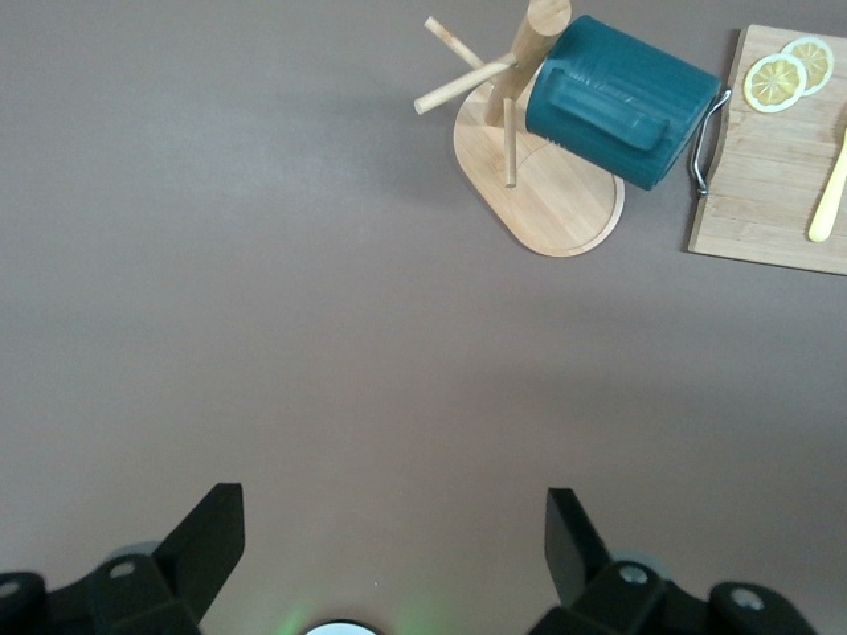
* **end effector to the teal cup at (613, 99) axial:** 6.0 in
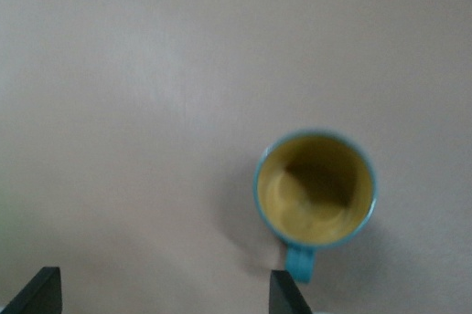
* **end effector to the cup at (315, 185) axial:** 6.5 in
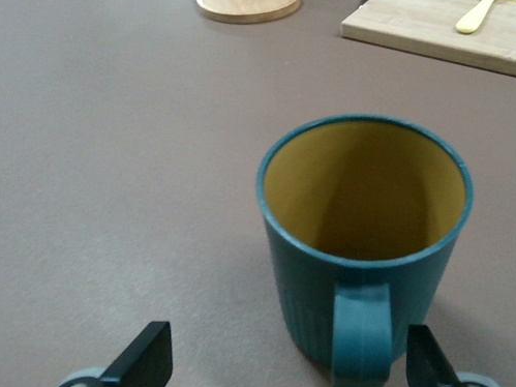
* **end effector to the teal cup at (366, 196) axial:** 2.0 in
